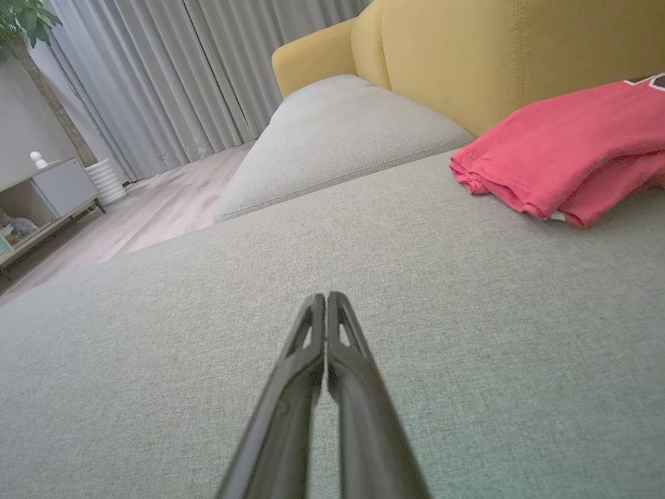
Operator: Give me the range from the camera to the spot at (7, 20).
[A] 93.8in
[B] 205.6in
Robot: A
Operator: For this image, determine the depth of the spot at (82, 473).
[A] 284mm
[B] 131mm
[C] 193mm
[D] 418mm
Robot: C
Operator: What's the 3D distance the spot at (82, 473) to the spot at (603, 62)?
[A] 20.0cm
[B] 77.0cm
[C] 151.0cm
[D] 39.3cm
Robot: B
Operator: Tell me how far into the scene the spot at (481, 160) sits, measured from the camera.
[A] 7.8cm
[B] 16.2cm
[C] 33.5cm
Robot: C
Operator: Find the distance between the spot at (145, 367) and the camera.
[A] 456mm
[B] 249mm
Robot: B
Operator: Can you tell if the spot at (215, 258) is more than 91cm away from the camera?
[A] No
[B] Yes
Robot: A
